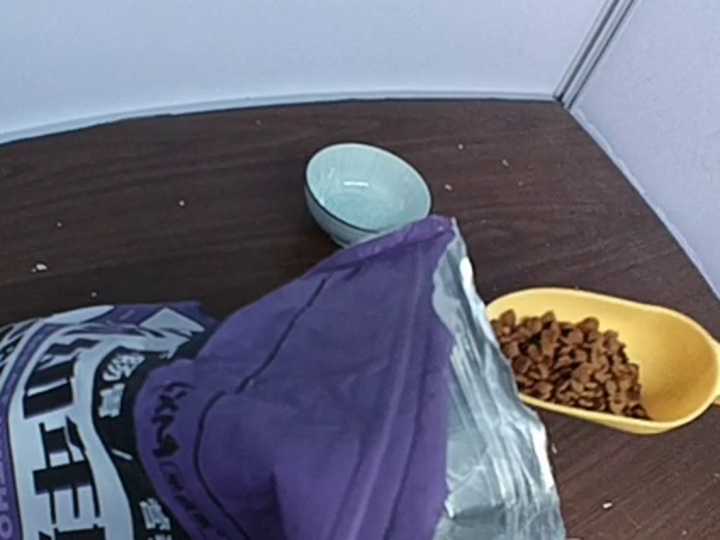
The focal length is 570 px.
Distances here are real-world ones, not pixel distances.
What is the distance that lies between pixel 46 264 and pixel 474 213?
42.0cm

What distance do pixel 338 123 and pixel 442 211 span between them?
0.523 feet

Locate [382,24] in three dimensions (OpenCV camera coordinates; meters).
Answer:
(0.030, -0.294, 0.645)

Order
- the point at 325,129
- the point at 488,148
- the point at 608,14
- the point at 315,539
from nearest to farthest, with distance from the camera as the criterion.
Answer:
the point at 315,539 → the point at 325,129 → the point at 488,148 → the point at 608,14

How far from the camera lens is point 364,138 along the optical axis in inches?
24.83

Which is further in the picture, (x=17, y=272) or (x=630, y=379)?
(x=17, y=272)

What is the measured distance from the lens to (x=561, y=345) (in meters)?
0.24

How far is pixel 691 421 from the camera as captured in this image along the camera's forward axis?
1.667 feet

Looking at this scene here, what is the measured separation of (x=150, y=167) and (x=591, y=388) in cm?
43.9

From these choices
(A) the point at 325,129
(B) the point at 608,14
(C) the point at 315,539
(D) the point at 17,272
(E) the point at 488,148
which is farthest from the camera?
(B) the point at 608,14

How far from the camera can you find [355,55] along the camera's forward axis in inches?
26.19

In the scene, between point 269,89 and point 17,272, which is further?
point 269,89

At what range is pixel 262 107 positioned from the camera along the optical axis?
24.40 inches

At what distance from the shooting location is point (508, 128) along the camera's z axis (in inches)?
29.16

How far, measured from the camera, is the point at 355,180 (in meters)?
0.52

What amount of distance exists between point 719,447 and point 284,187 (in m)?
0.52

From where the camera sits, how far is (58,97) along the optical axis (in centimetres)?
51.8

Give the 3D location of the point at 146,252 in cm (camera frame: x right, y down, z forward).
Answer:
(-17.6, -1.7, 45.3)

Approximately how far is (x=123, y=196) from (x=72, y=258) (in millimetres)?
83

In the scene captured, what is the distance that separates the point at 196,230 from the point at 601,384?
361mm

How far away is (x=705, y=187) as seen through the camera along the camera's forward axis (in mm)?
714

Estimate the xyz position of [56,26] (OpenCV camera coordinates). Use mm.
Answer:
(-280, -241, 461)

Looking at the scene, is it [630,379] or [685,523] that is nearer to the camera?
[630,379]
